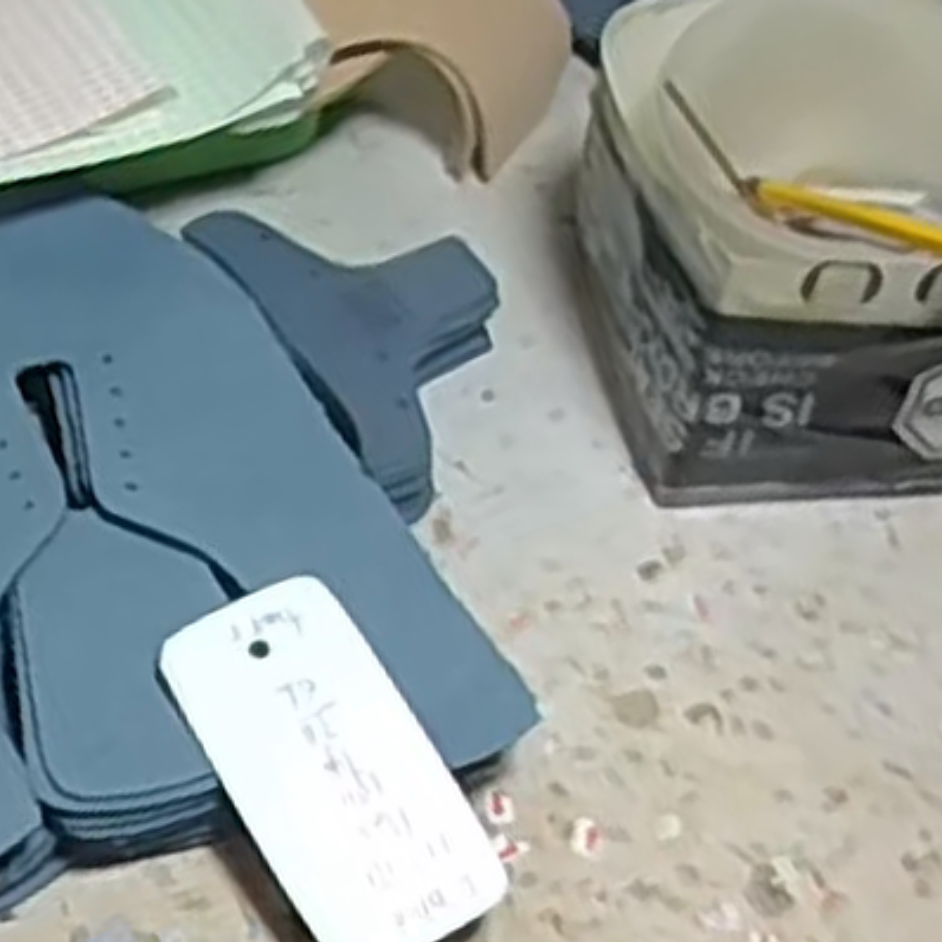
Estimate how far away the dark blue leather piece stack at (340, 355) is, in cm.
55.6
